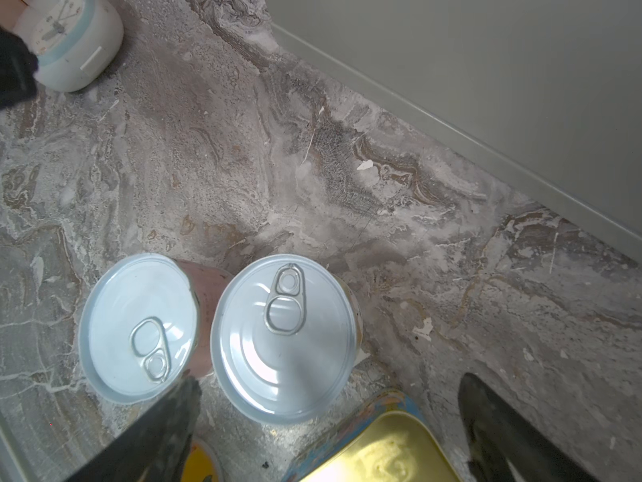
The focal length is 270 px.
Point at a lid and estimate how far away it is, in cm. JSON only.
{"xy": [282, 340], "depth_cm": 13.4}
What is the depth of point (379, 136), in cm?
21.2
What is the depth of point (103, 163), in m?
0.26
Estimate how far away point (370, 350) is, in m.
0.18
